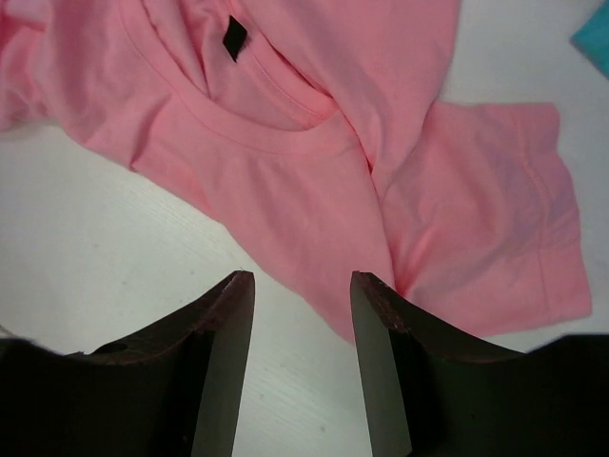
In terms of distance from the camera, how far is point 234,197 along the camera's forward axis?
0.245 m

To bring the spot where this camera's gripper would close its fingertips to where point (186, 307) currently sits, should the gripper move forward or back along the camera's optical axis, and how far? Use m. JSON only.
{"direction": "back", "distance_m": 0.047}

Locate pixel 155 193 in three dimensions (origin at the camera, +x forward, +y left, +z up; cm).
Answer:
(27.6, 10.7, 2.4)

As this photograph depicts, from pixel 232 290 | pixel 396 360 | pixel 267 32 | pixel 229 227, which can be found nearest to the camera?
pixel 396 360

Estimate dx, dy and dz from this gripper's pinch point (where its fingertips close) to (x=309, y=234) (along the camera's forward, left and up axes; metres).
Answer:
(0.096, -0.005, 0.016)

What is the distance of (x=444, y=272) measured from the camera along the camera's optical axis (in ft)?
0.819

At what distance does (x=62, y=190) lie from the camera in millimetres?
289

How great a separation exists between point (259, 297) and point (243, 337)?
151 millimetres

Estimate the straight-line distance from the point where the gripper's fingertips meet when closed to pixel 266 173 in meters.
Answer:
0.113

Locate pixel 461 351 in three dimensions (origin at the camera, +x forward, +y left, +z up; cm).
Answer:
(6.7, -2.9, -2.2)

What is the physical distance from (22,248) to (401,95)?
12.51 inches

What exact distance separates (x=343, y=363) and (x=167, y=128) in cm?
20.9

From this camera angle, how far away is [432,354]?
6.3cm

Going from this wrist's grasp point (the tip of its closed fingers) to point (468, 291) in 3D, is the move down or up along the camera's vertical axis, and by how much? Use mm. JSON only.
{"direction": "down", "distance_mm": 23}

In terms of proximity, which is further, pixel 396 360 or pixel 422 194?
pixel 422 194

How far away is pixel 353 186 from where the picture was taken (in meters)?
0.240

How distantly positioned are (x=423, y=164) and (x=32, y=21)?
25.6 centimetres

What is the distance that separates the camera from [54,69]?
9.46 inches

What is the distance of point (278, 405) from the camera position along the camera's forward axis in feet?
0.975

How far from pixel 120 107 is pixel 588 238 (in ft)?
1.037

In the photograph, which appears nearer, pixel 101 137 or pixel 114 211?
pixel 101 137

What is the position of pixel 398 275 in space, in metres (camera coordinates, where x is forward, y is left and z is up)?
(0.252, -0.065, -0.033)

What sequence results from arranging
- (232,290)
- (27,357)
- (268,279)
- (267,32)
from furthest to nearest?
1. (268,279)
2. (267,32)
3. (232,290)
4. (27,357)

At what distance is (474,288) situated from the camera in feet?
0.817

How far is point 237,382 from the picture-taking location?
0.120 metres

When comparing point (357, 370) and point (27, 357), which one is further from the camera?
point (357, 370)
